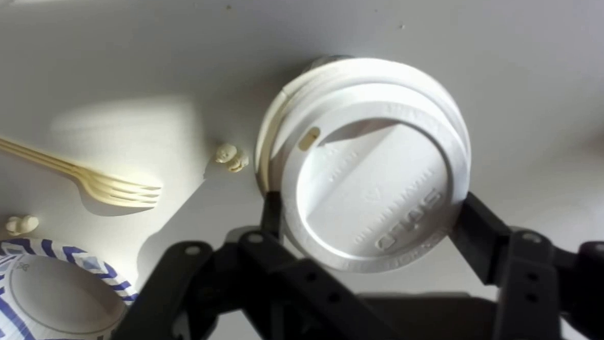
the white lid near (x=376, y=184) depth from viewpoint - 15.0 centimetres.
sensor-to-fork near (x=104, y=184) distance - 27.9 centimetres.
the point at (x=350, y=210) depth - 15.4 centimetres.
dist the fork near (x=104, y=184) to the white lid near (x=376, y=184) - 22.0 centimetres.
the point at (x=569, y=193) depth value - 30.9 centimetres.
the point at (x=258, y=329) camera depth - 11.7 centimetres.
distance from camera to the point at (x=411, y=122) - 13.9 centimetres.
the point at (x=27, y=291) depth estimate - 33.2 centimetres.
